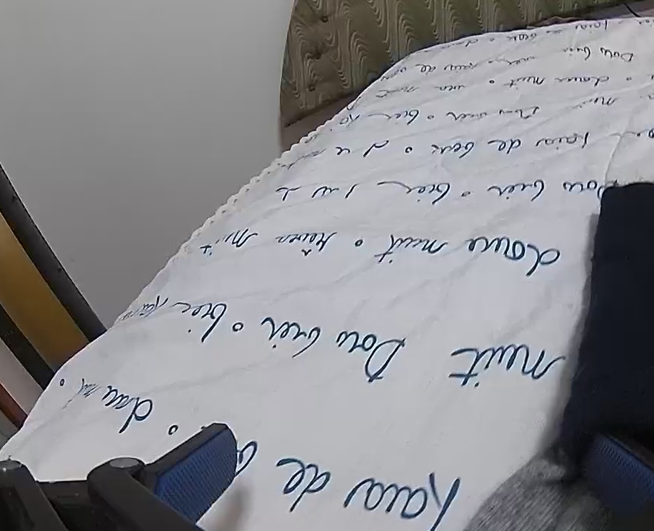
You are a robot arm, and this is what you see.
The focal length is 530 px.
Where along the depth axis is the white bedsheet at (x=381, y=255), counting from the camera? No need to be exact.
around 11 inches

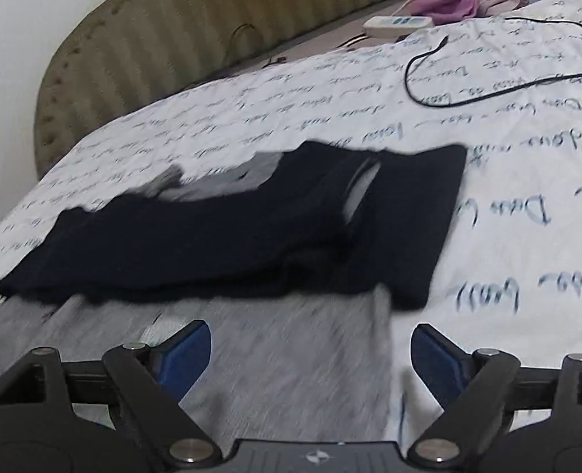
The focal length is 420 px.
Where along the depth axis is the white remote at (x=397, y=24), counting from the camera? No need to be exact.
around 33 inches

